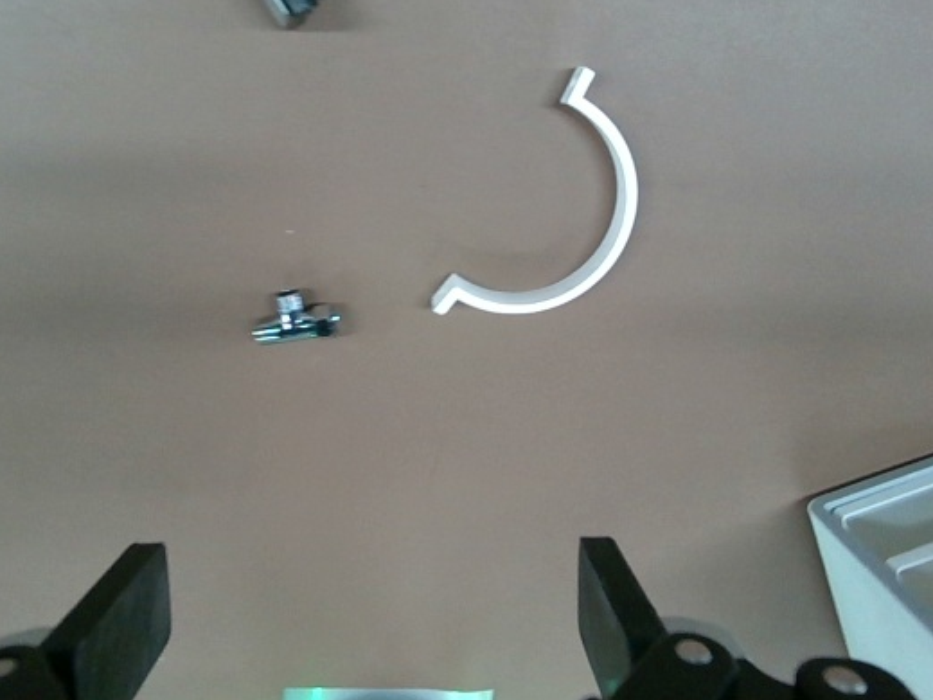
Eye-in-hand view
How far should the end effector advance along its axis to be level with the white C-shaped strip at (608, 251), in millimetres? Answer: 338 millimetres
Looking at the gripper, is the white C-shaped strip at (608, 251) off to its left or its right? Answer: right
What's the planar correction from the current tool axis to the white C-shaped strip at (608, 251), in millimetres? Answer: right: 143 millimetres, up: 62 millimetres
